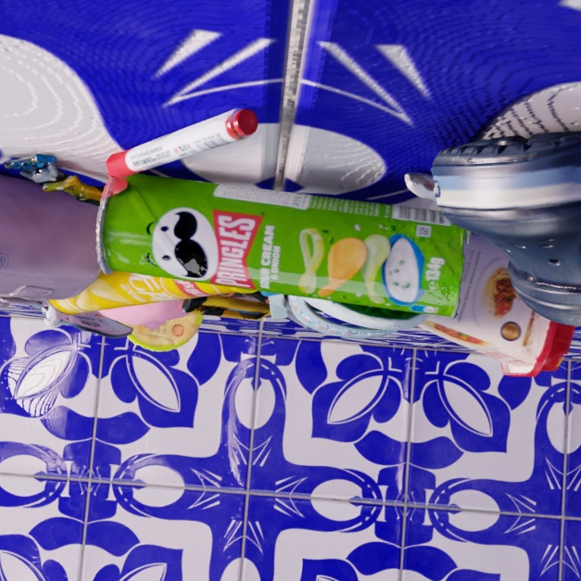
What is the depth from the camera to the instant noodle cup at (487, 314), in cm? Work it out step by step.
Edges: (460, 286), (569, 348)
True size across the line of sight ≈ 10.4 cm
Apparent size = √((569 − 460)² + (348 − 286)²) = 125 px
Focal length ≈ 850 px
Depth = focal length × true size / apparent size = 850 × 10.4 / 125 = 70.7 cm
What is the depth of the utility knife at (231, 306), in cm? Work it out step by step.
Edges: (183, 302), (269, 309)
True size across the line of sight ≈ 9.0 cm
Apparent size = √((269 − 183)² + (309 − 302)²) = 86 px
Depth = focal length × true size / apparent size = 850 × 9.0 / 86 = 89.0 cm
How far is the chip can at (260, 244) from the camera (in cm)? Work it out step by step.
Edges: (97, 223), (464, 272)
True size across the line of sight ≈ 24.3 cm
Apparent size = √((464 − 97)² + (272 − 223)²) = 370 px
Depth = focal length × true size / apparent size = 850 × 24.3 / 370 = 55.8 cm
